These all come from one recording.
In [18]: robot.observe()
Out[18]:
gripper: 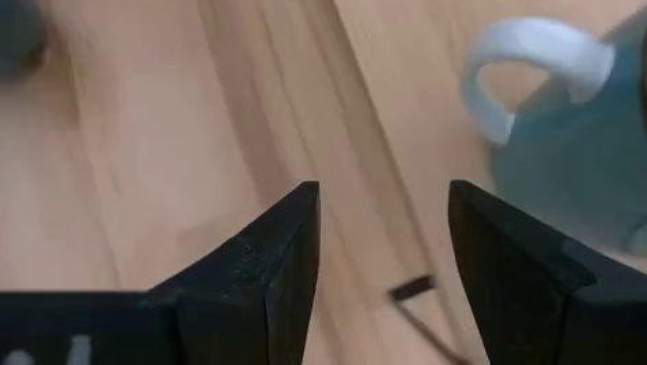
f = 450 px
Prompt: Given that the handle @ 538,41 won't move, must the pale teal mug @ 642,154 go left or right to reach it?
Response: left

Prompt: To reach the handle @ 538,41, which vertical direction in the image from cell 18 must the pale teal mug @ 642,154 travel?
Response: up

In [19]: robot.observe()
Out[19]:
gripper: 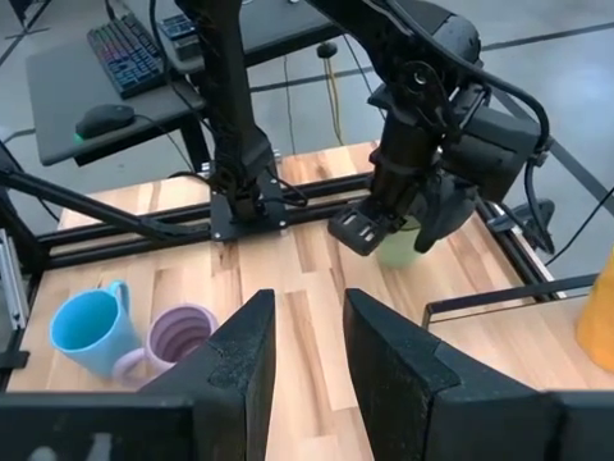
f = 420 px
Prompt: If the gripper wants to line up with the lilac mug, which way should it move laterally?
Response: left

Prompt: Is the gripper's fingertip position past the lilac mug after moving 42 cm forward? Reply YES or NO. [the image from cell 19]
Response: YES

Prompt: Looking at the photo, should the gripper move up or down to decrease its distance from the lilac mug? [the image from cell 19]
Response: down

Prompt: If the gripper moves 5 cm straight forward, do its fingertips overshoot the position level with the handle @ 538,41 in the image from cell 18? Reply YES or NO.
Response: YES

